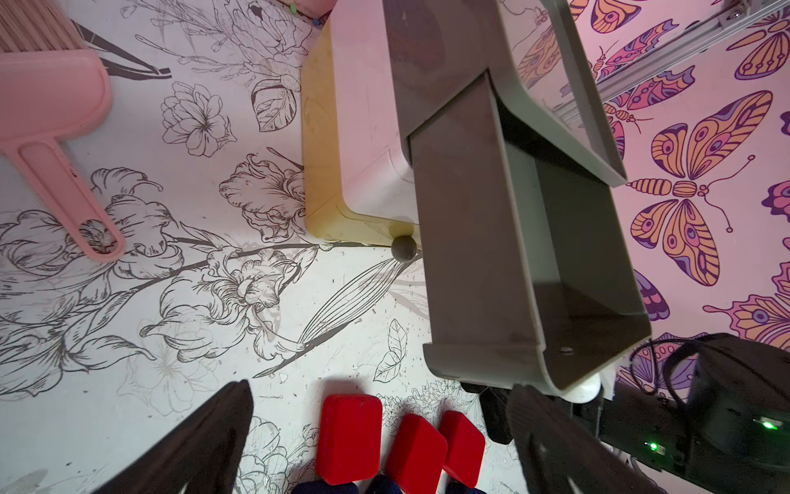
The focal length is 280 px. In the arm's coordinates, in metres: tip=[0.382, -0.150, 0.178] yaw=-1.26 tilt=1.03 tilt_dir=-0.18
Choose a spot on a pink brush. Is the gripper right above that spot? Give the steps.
Pink brush: pixel (56, 98)
Going straight down, the gripper lands at: (252, 379)
Offset right in the picture: about -0.152 m
Offset up in the picture: about 0.163 m
Picture right, in the arm's axes = (cos(yaw), sin(yaw)) = (cos(-1.26), sin(-1.26)) = (0.306, -0.952)
Picture up, in the arm's axes = (-sin(yaw), cos(yaw)) = (0.952, 0.306)
Move = offset right * picture right + offset up * picture up = -0.152 * (0.306, -0.952) + 0.163 * (0.952, 0.306) = (0.109, 0.195) m
Goal = tip + move = (0.382, -0.150) + (0.109, 0.195) = (0.491, 0.045) m
Length of the move = sqrt(0.109^2 + 0.195^2) = 0.223 m
Lined up (within 0.02 m)? 0.223 >= 0.02, so no
